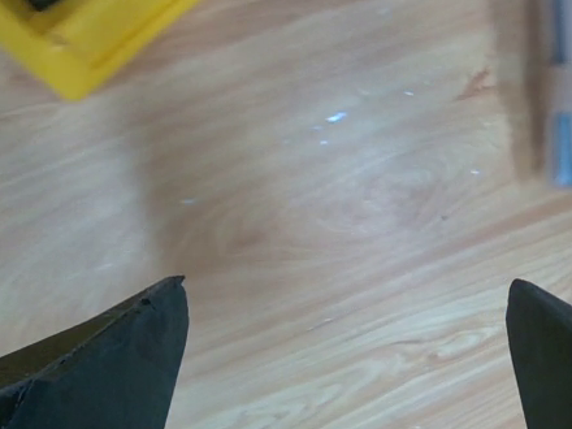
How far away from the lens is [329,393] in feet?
0.948

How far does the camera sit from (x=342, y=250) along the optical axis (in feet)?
0.911

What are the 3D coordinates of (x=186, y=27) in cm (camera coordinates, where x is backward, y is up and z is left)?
(-25.1, 8.1, 4.2)

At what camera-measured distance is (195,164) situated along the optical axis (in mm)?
261

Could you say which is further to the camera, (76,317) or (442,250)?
(442,250)

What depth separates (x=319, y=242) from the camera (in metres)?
0.275

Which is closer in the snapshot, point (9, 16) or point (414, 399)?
point (9, 16)

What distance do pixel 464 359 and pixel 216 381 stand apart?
0.437 ft

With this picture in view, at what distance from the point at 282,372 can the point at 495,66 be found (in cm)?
18.8

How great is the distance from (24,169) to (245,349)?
0.127 meters

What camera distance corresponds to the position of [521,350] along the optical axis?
0.425 ft

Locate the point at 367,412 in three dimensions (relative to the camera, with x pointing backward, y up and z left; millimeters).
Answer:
(-294, -106, -43)

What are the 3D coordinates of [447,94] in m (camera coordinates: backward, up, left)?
(-0.274, 0.060, -0.081)

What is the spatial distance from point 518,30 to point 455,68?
0.039m

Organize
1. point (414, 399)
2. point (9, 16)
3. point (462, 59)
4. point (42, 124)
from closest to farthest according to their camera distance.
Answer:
point (9, 16)
point (42, 124)
point (462, 59)
point (414, 399)

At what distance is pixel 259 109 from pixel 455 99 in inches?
3.86

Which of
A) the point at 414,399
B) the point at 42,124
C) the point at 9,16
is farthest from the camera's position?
the point at 414,399

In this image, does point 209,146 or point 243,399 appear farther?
point 243,399

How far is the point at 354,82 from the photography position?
0.266 meters

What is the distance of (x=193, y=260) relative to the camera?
0.876 feet

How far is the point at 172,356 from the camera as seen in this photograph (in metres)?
0.139

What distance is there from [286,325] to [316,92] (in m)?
0.114

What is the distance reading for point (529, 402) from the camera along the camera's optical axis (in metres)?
0.123
